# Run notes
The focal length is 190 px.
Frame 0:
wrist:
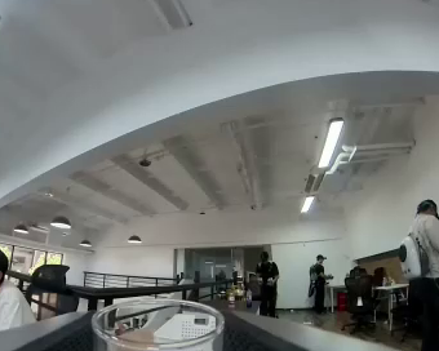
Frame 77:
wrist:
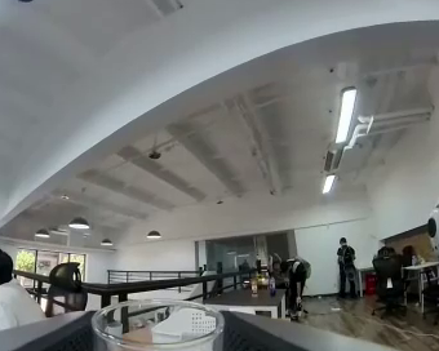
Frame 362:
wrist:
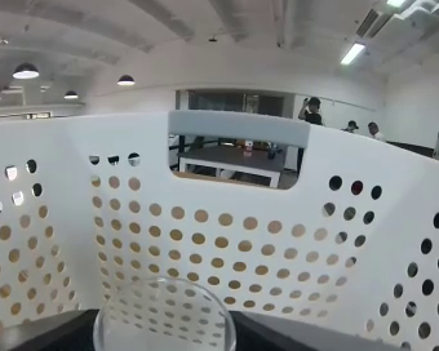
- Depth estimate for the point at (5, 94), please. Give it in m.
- 3.87 m
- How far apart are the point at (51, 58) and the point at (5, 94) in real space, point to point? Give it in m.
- 1.93 m
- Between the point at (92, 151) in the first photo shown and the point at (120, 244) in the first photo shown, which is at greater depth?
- the point at (120, 244) in the first photo shown
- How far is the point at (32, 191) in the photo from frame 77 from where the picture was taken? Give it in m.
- 2.00 m
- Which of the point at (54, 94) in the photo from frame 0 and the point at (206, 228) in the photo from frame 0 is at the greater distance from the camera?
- the point at (206, 228) in the photo from frame 0
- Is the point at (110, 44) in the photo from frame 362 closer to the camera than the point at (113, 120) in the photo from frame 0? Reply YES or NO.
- NO
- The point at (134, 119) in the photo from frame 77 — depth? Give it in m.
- 1.39 m
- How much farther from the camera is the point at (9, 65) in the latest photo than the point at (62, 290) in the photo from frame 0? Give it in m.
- 2.72 m
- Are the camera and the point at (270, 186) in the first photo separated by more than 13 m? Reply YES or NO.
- NO
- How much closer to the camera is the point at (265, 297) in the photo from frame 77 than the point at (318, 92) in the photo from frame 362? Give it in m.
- 3.57 m
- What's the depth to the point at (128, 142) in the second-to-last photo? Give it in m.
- 1.60 m
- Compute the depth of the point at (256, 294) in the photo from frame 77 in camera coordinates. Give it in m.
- 2.14 m
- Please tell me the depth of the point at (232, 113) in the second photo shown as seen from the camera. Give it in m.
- 3.43 m
